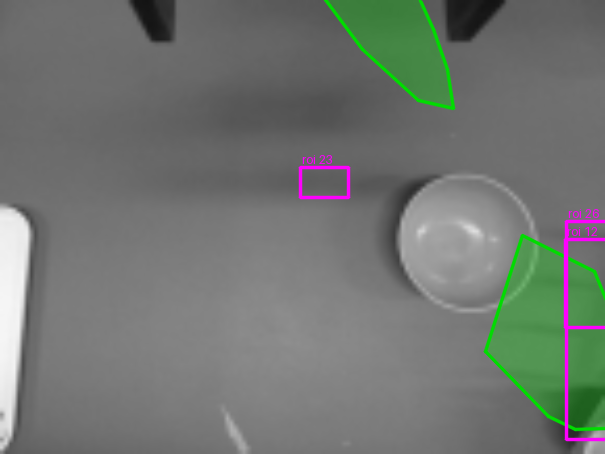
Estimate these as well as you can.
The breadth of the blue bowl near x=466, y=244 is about 13 centimetres.
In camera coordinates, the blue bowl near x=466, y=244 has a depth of 49 centimetres.
